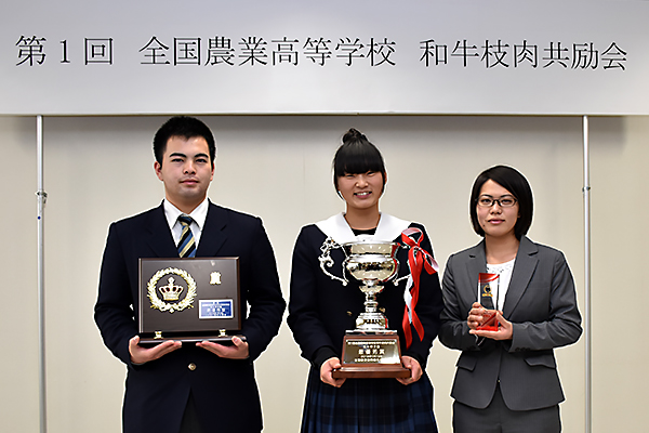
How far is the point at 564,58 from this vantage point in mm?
3211

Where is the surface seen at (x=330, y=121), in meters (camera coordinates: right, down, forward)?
(0.03, -0.54, 3.36)

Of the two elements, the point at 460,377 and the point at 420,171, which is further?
the point at 420,171

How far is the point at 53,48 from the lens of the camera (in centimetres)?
309

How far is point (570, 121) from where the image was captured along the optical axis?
3.45m

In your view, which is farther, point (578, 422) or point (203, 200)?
point (578, 422)

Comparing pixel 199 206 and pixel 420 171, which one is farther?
pixel 420 171

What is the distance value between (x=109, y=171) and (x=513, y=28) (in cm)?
241

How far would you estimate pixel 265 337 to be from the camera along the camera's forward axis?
1963 millimetres

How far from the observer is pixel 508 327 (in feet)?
6.48

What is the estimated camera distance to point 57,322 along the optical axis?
3.37 metres

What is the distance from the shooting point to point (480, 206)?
2135 millimetres

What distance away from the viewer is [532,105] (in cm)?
321

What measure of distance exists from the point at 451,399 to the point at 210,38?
8.17 ft

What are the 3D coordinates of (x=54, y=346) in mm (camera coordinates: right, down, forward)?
(-1553, 750, 3365)

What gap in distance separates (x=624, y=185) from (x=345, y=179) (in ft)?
7.41

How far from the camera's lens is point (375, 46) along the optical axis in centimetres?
315

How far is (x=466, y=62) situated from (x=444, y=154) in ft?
1.78

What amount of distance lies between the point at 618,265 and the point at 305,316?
7.61ft

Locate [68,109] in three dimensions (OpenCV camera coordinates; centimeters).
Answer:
(-136, -56, 310)

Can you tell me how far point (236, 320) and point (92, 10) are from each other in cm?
211
